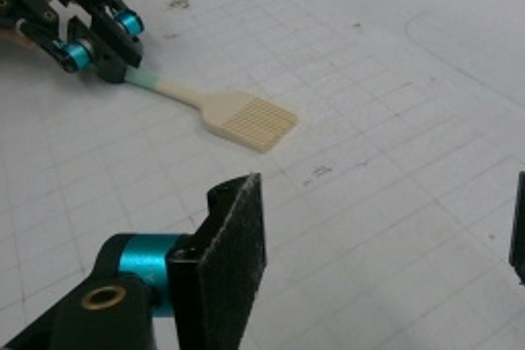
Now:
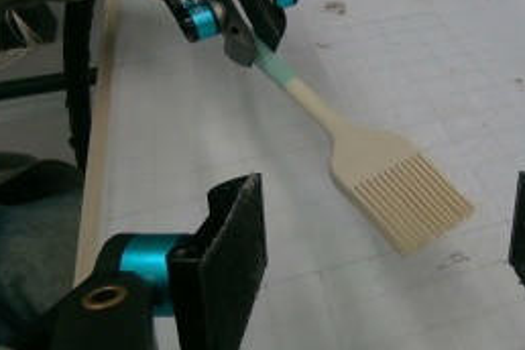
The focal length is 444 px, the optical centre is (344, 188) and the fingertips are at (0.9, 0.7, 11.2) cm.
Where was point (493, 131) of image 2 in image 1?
[339, 67]
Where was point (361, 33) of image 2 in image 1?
[207, 19]
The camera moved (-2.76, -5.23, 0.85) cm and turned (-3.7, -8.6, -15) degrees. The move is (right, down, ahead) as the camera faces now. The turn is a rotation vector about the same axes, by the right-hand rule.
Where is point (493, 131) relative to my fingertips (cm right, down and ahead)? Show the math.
In image 1: (339, 67)
Lens distortion: small
Without the rotation = (339, 67) rotated by (3.7, 8.6, 15) degrees = (443, 46)
Disparity in y = 46 - 131 = -85 px
Pixels from centre = 46 - 188 = -142 px
Depth = (focal length × move down - pixels from centre × move ahead) / disparity = (444 × (-5.23) - (-142) × 0.85) / (-85) = (-2322.12 - (-120.7)) / (-85) = -2201.42 / (-85) = 25.9 cm
Right of the camera = (x - centre x) × depth / focal length = (493 - 344) × 25.9 / 444 = 8.7 cm
Down from the camera = (y - centre y) × depth / focal length = (131 - 188) × 25.9 / 444 = -3.3 cm
Offset = (right, down, depth) - fingertips = (8.7, -3.3, 25.9) - (0.9, 0.7, 11.2) = (7.8, -4.0, 14.7) cm
Would the fingertips close on that exact spot? no
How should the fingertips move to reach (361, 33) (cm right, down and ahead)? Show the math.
In image 1: (207, 19)
Lens distortion: small
Without the rotation = (207, 19) rotated by (3.7, 8.6, 15) degrees = (325, -31)
Disparity in y = -31 - 33 = -64 px
Pixels from centre = -31 - 188 = -219 px
Depth = (focal length × move down - pixels from centre × move ahead) / disparity = (444 × (-5.23) - (-219) × 0.85) / (-64) = (-2322.12 - (-186.15)) / (-64) = -2135.97 / (-64) = 33.4 cm
Right of the camera = (x - centre x) × depth / focal length = (361 - 344) × 33.4 / 444 = 1.3 cm
Down from the camera = (y - centre y) × depth / focal length = (33 - 188) × 33.4 / 444 = -11.7 cm
Offset = (right, down, depth) - fingertips = (1.3, -11.7, 33.4) - (0.9, 0.7, 11.2) = (0.4, -12.4, 22.2) cm
Would the fingertips close on that exact spot? no
